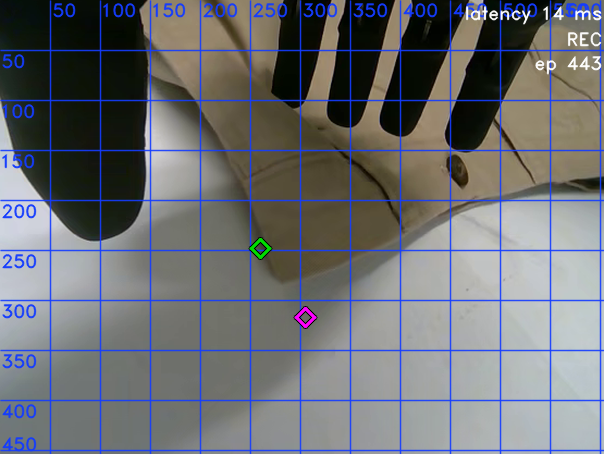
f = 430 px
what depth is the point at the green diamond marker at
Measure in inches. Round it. From where the picture was taken, the point at the green diamond marker is about 7 inches away.
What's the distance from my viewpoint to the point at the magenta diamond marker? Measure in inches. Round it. Measured from the camera, the point at the magenta diamond marker is 7 inches away.
